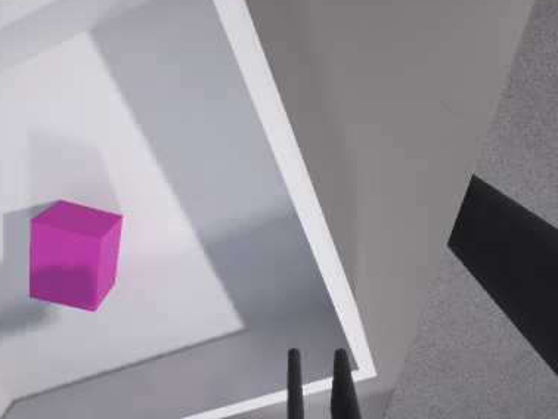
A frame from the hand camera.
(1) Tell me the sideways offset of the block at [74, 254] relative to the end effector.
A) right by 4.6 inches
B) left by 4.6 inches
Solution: B
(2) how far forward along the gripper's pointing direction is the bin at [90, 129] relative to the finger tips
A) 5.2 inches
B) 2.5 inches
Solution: A
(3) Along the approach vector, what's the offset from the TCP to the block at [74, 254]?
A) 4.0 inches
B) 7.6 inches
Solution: A
